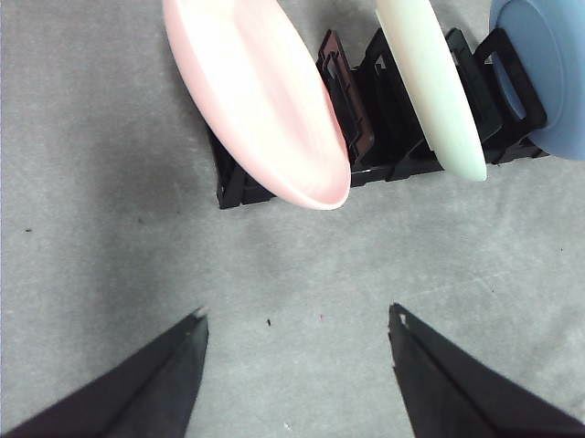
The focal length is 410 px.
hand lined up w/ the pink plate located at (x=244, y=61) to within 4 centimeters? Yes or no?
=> no
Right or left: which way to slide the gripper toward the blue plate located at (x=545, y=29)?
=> That's right.
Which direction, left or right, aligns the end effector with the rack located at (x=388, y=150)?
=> From what I can see, right.
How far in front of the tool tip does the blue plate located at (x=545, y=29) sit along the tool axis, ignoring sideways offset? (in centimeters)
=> The blue plate located at (x=545, y=29) is 26.2 centimeters ahead.
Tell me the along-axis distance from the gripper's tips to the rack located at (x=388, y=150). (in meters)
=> Approximately 0.263 meters.
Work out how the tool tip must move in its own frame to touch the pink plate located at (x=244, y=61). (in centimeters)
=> Using the gripper's own axes, the move from the fingertips to the pink plate located at (x=244, y=61) is 3.7 centimeters left, 7.3 centimeters up and 18.9 centimeters forward.
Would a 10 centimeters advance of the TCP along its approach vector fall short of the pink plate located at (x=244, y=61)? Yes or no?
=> yes
